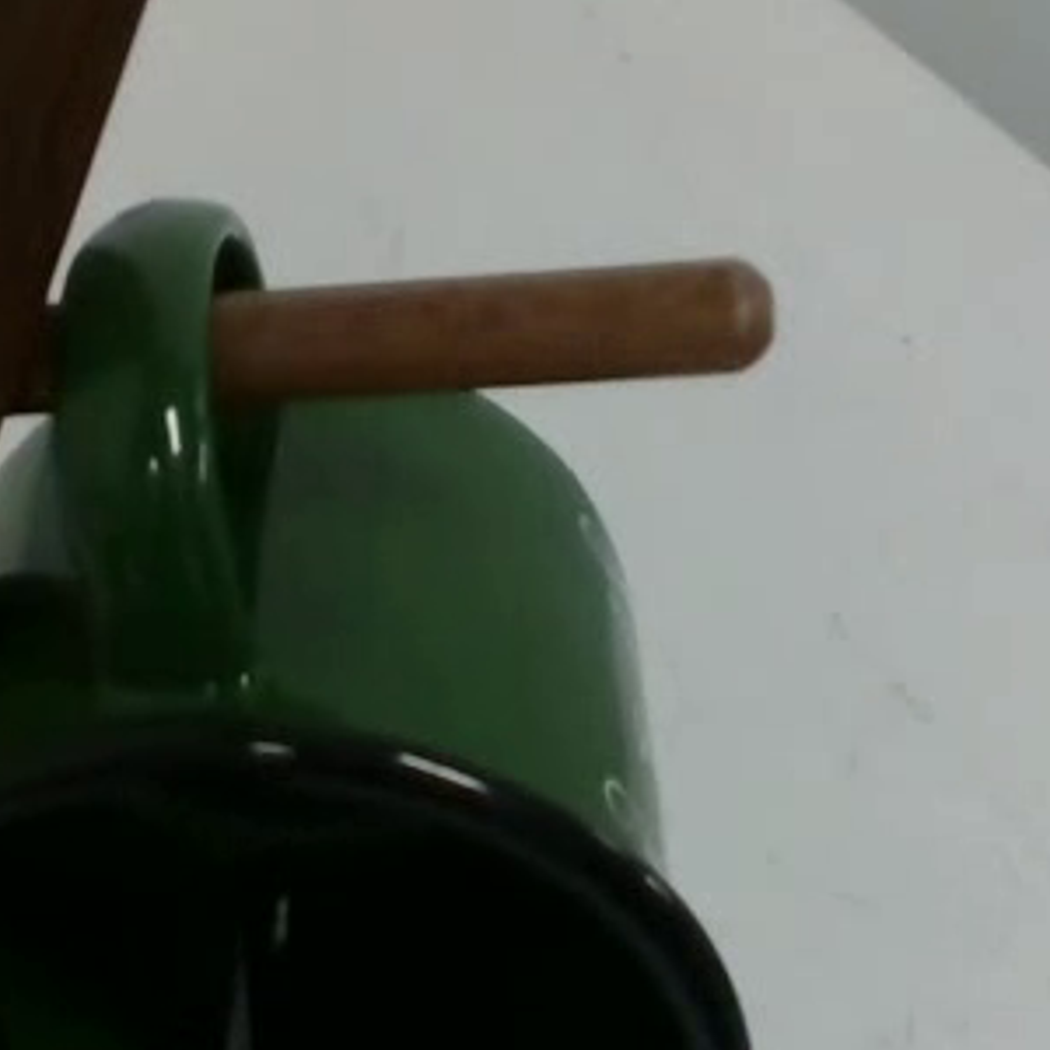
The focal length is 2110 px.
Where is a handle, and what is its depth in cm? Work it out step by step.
Location: (141, 453)
Edges: (52, 445), (227, 451)
Size in the image = sqrt((227 - 52)^2 + (451 - 445)^2) = 175 px
Actual size: about 1.5 cm
Depth = focal length * actual size / size in the image = 2110 * 1.5 / 175 = 18.1 cm
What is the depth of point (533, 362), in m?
0.171
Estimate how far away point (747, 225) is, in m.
0.515
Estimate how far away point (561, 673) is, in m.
0.196
